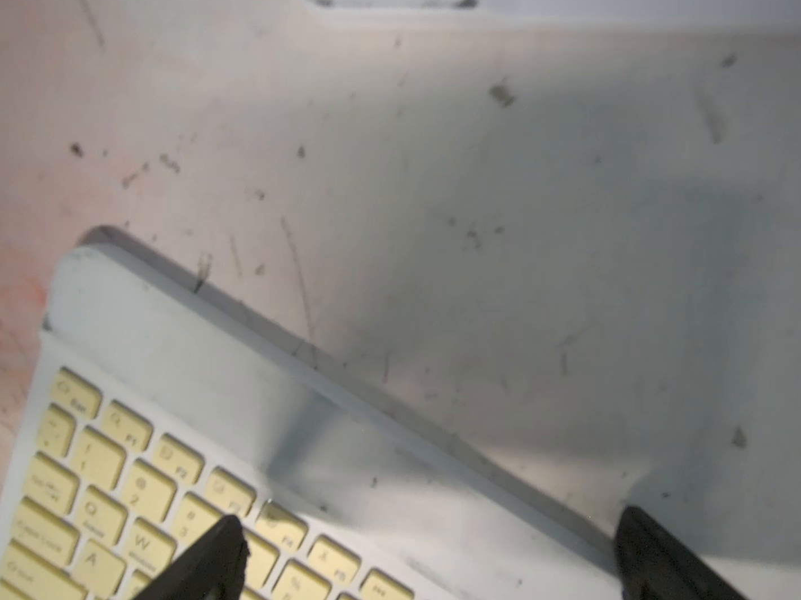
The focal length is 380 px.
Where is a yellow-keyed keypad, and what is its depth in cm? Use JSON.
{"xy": [74, 393], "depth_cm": 11.2}
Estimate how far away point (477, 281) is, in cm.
8.9
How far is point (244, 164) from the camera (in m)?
0.092
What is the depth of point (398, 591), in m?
0.105
